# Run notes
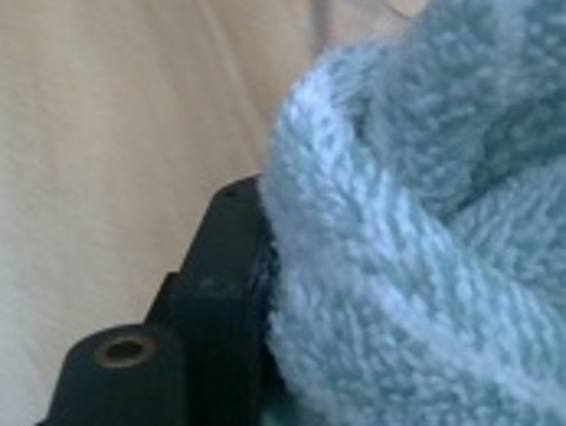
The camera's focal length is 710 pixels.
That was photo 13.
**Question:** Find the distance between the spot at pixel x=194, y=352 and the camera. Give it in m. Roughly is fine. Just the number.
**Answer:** 0.08

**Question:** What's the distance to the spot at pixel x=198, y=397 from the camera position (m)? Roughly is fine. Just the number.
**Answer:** 0.08

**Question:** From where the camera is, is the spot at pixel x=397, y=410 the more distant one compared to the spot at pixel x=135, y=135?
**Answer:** No.

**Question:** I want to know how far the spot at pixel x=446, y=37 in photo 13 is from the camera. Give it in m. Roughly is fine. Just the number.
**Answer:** 0.06

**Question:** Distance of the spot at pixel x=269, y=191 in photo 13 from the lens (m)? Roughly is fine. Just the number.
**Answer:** 0.08

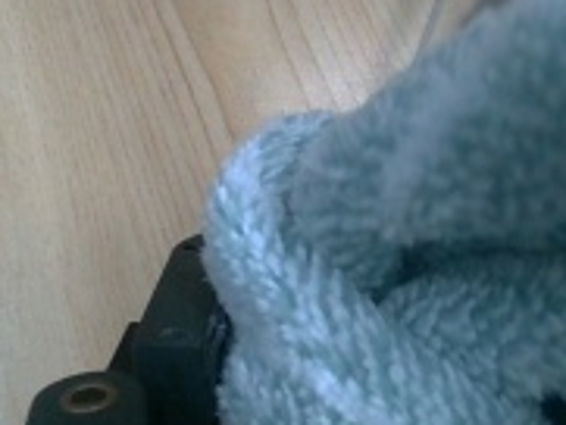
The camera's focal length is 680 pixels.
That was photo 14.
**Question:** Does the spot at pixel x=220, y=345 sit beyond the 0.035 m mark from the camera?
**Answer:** Yes.

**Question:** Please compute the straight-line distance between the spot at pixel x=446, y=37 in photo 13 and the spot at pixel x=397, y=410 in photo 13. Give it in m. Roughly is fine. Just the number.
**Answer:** 0.04

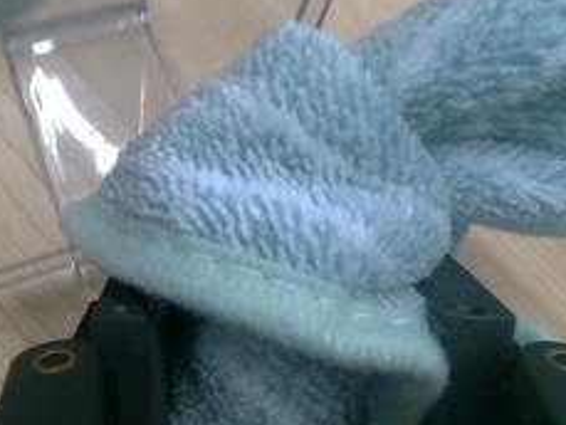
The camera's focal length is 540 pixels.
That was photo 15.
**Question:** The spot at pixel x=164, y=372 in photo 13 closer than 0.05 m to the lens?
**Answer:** No.

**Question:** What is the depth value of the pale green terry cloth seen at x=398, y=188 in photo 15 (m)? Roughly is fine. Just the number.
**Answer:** 0.08

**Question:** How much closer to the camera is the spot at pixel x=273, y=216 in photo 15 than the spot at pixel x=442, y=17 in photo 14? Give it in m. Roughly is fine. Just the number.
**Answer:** 0.09

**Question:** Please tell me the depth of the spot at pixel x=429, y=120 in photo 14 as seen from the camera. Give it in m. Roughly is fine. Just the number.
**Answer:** 0.06

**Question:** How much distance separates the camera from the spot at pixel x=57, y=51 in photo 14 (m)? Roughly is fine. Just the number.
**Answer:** 0.15

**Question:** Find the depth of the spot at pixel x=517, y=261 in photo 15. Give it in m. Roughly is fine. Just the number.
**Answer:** 0.17

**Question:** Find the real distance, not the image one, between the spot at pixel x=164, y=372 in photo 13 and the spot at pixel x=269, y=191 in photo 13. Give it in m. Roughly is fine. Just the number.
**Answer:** 0.02

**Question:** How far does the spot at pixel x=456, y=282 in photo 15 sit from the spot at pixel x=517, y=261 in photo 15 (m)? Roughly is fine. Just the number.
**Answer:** 0.10

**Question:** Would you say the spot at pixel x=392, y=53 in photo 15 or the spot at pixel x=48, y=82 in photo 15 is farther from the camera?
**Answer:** spot at pixel x=48, y=82 in photo 15

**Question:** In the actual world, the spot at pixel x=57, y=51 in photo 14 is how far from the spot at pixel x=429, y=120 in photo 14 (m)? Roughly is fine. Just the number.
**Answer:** 0.11

